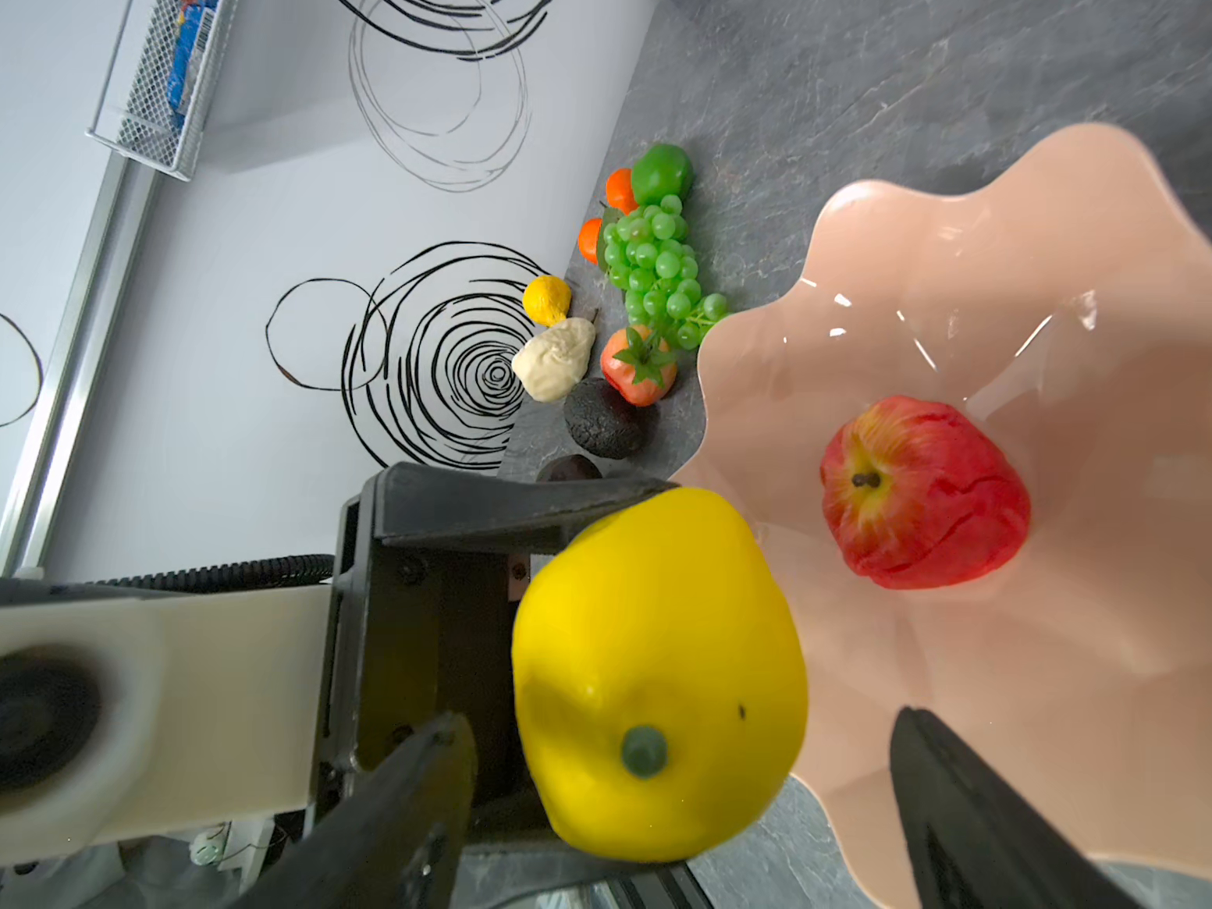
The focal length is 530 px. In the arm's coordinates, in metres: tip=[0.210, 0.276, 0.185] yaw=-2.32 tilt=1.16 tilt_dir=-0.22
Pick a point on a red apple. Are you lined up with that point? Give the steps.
Red apple: pixel (923, 492)
Where the gripper would land if lowered straight down: (994, 719)
Gap right in the image ~ 0.010 m, ignoring height (the point only appears left of the landing spot because of the viewpoint)
Gap up in the image ~ 0.065 m
Image right, in the arm's axes = (cos(yaw), sin(yaw)) = (cos(-2.32), sin(-2.32)) = (-0.681, -0.732)
Image up, in the arm's axes = (-sin(yaw), cos(yaw)) = (0.732, -0.681)
Move = gap right * image right + gap up * image up = 0.010 * (-0.681, -0.732) + 0.065 * (0.732, -0.681) = (0.041, -0.052) m
Goal = tip + move = (0.210, 0.276) + (0.041, -0.052) = (0.251, 0.224) m
Distance to move = sqrt(0.041**2 + (-0.052)**2) = 0.066 m
Lined up (within 0.02 m)? 0.066 >= 0.02, so no
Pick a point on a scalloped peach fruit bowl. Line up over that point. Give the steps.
Scalloped peach fruit bowl: pixel (1083, 158)
Where the gripper would land if lowered straight down: (994, 719)
Gap right in the image ~ 0.081 m
Gap up in the image ~ 0.154 m
Image right, in the arm's axes = (cos(yaw), sin(yaw)) = (cos(-2.32), sin(-2.32)) = (-0.681, -0.732)
Image up, in the arm's axes = (-sin(yaw), cos(yaw)) = (0.732, -0.681)
Move = gap right * image right + gap up * image up = 0.081 * (-0.681, -0.732) + 0.154 * (0.732, -0.681) = (0.058, -0.164) m
Goal = tip + move = (0.210, 0.276) + (0.058, -0.164) = (0.268, 0.112) m
Distance to move = sqrt(0.058**2 + (-0.164)**2) = 0.174 m
Already lined up (within 0.02 m)? 0.174 >= 0.02, so no
